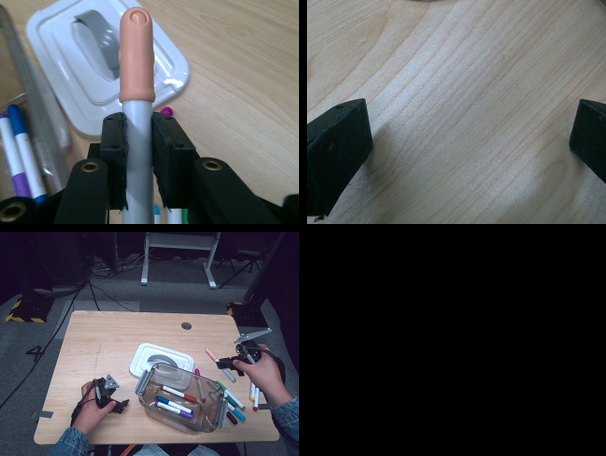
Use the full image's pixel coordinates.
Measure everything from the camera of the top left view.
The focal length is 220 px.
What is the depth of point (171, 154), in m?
0.070
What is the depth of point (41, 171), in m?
0.259
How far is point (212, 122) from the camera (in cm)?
26.0
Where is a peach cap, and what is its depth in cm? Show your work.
Pixel: (136, 65)
Edge pixels: (137, 7), (137, 99)
Size in the image = 99 - 7 = 92 px
Actual size ≈ 4.1 cm
Depth = focal length * actual size / size in the image = 220 * 4.1 / 92 = 9.8 cm
